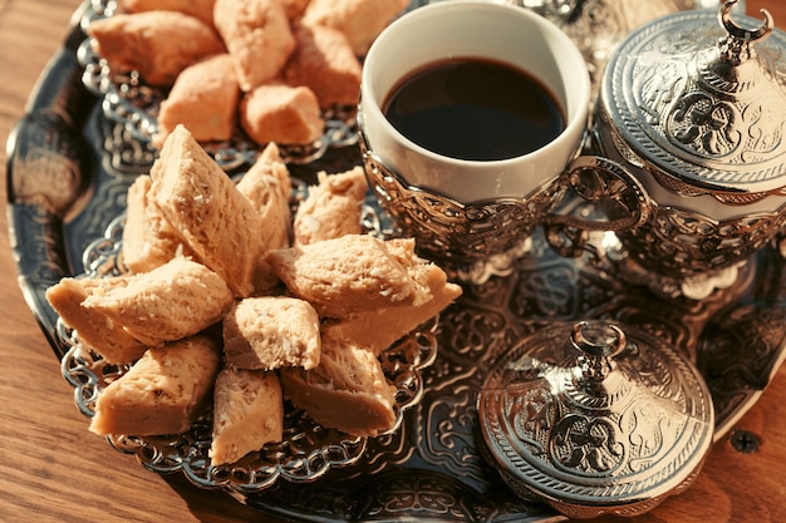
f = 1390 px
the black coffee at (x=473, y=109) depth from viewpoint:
0.406m
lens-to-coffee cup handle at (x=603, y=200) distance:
0.401m
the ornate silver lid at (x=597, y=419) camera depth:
0.373m
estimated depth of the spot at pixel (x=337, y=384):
0.360m
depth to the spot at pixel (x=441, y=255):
0.412m
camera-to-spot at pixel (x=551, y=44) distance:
0.400m
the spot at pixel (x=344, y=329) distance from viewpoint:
0.372m
